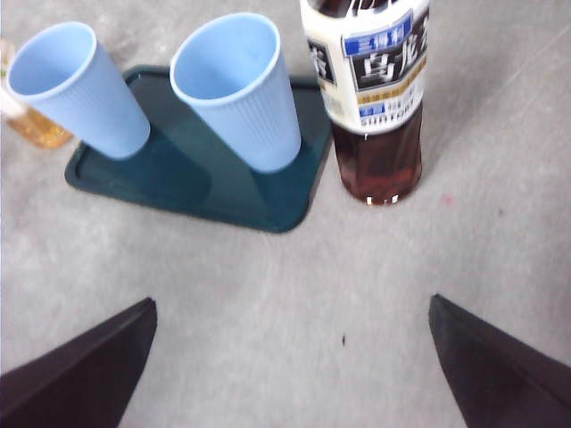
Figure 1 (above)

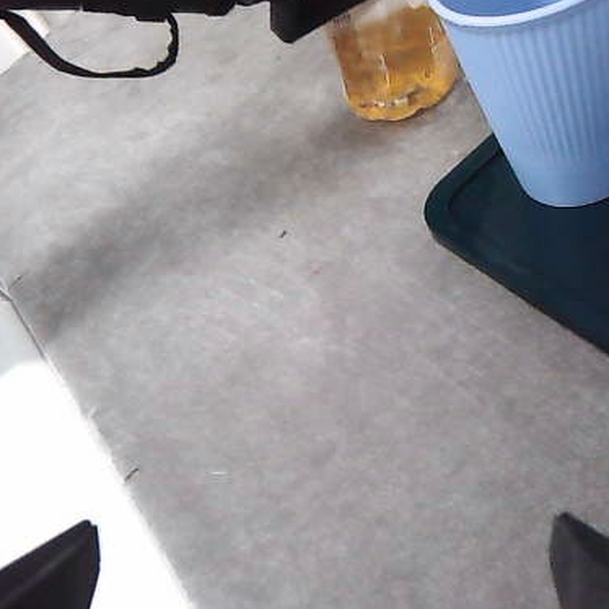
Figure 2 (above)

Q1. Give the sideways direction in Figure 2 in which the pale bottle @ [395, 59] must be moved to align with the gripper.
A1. left

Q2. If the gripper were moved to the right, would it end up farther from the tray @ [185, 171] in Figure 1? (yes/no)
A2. Yes

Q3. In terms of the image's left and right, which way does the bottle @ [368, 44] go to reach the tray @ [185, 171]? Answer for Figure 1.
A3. left

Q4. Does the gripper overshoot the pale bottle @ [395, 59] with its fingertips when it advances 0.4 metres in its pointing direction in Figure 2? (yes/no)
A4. Yes

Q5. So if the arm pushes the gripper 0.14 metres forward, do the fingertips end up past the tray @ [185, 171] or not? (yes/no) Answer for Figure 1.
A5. No

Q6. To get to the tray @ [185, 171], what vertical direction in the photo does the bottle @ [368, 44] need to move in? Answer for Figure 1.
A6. down

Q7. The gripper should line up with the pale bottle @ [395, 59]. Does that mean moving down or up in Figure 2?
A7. up

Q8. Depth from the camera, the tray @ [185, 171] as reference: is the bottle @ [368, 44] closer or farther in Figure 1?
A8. closer

